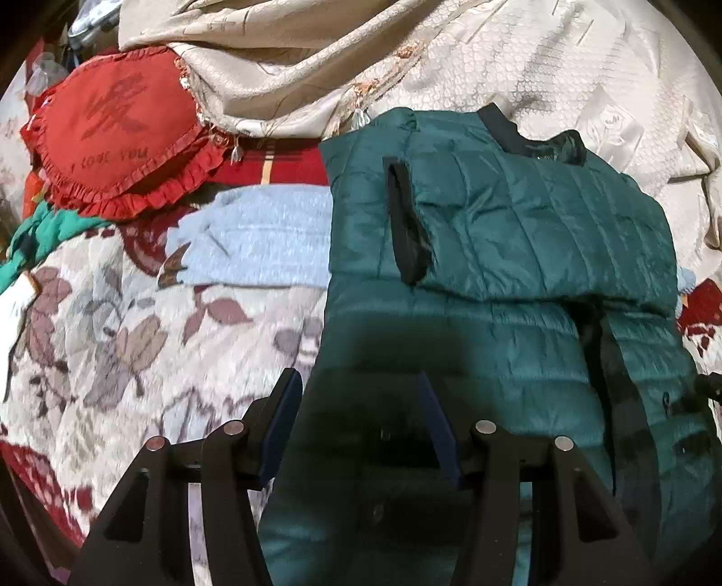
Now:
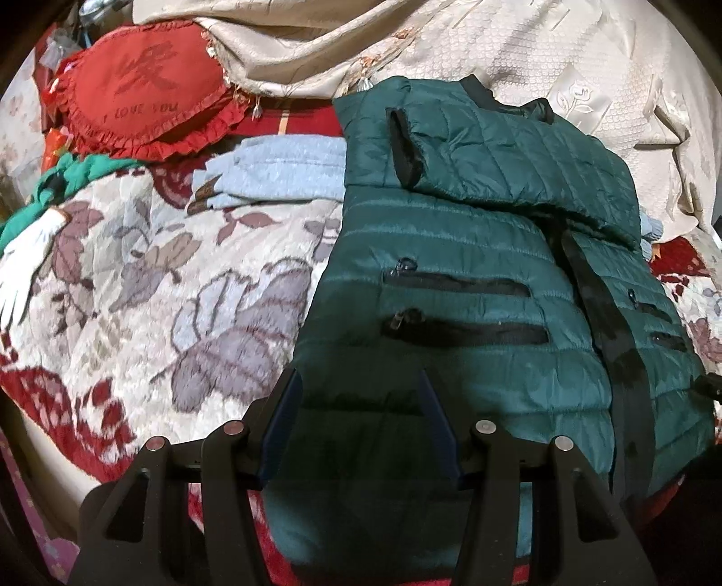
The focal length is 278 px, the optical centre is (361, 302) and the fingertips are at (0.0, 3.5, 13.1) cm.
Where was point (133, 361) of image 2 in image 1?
[107, 479]
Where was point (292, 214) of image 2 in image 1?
[267, 308]
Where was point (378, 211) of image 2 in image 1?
[371, 322]
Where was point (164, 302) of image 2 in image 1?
[130, 417]
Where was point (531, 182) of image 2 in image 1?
[571, 266]
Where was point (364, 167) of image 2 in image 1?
[354, 249]
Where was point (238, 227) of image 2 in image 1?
[206, 321]
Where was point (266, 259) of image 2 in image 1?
[230, 385]
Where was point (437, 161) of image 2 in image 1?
[451, 247]
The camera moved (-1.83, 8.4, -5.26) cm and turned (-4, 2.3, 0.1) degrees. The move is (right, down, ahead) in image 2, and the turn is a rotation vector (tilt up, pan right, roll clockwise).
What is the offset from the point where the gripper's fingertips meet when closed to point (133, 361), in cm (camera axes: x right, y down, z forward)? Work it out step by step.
In image 1: (107, 479)
Lens distortion: too large to triangulate
Estimated depth ≈ 16.9 cm
Right of the camera ≈ -18.9 cm
Down from the camera ≈ 4.9 cm
Offset = (right, down, depth) − fingertips = (-18.9, 4.9, 16.9) − (0.0, 3.5, 13.1) = (-18.9, 1.4, 3.8) cm
Between the fingers? no
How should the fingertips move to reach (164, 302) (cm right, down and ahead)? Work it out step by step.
In image 1: (130, 417)
Lens distortion: too large to triangulate
Estimated depth ≈ 20.5 cm
Right of the camera ≈ -17.7 cm
Down from the camera ≈ 0.0 cm
Offset = (right, down, depth) − fingertips = (-17.7, 0.0, 20.5) − (0.0, 3.5, 13.1) = (-17.7, -3.5, 7.4) cm
Between the fingers? no
